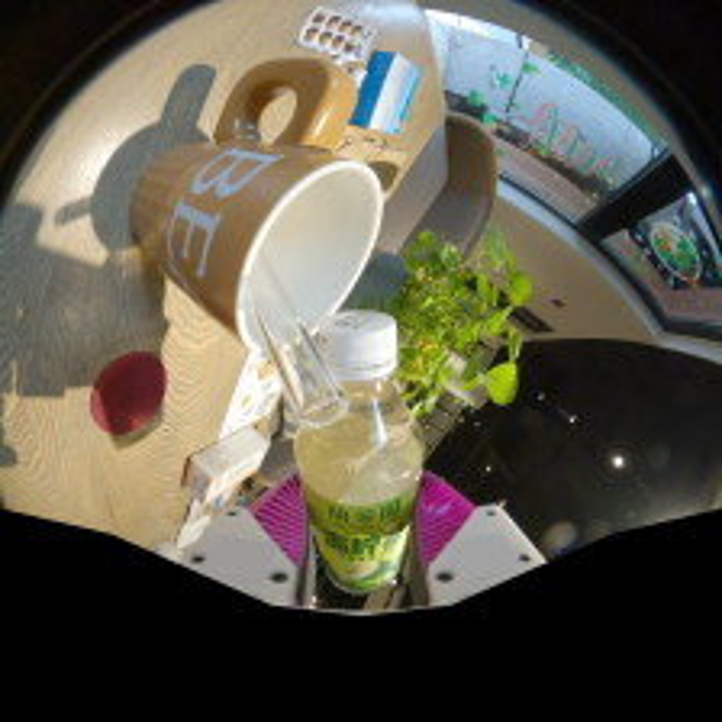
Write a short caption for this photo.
Gripper holding a bottle near a tipped mug

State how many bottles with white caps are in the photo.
There is one bottle with a white cap.

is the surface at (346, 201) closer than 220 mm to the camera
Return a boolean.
True

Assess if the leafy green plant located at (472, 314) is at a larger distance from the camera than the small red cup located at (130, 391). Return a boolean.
True

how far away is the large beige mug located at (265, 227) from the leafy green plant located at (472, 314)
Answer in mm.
294

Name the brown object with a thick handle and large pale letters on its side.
A mug

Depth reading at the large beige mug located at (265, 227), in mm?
68

